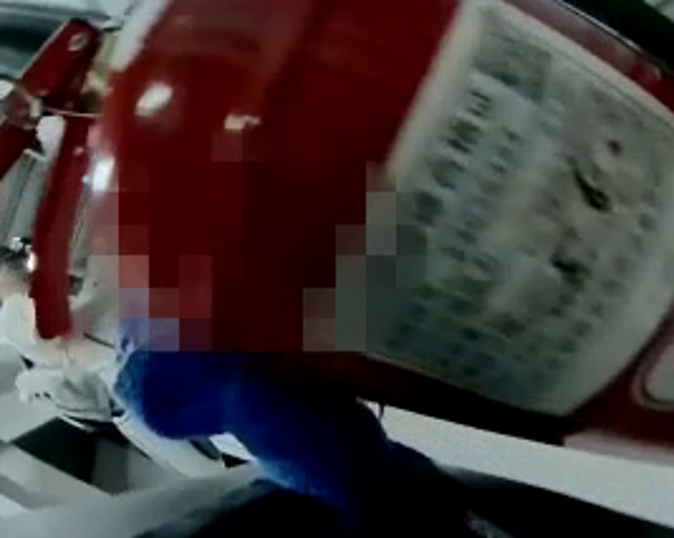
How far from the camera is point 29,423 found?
323.3 cm

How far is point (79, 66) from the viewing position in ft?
0.349

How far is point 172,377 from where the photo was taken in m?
0.088

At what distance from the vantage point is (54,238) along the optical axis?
0.401 ft

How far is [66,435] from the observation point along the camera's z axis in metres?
3.759

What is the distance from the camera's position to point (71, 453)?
3648 mm
